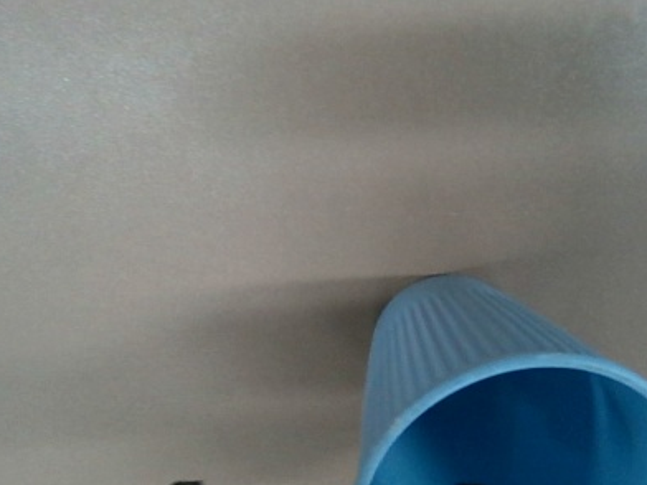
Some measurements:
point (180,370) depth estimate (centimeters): 23.7
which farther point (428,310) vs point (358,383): point (358,383)
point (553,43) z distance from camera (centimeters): 21.3
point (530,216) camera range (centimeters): 22.6
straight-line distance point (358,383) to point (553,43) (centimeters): 13.8
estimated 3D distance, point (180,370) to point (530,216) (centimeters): 13.9
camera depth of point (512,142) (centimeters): 22.0
